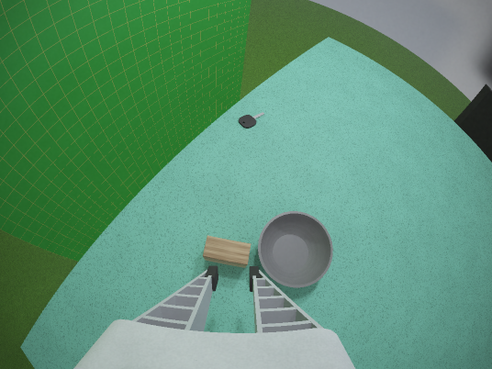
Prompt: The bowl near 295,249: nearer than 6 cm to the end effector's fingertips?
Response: No.

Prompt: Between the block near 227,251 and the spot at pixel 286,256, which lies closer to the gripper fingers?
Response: block near 227,251

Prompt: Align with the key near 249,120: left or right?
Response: right

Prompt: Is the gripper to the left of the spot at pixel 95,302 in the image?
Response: No.

